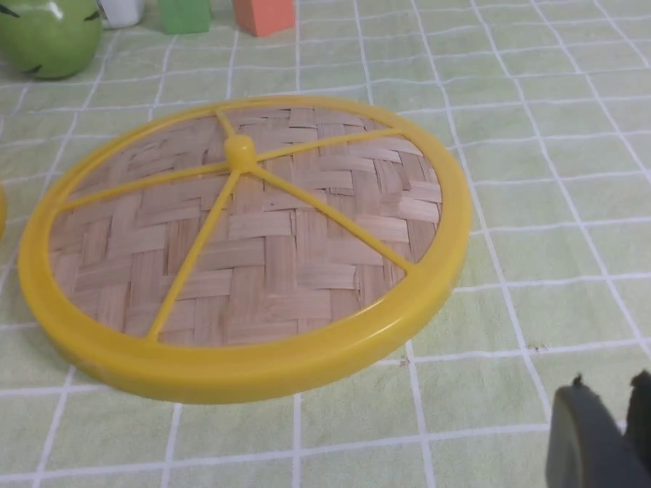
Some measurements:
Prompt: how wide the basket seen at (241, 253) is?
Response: 8.3 inches.

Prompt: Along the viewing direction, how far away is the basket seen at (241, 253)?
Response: 11.7 inches.

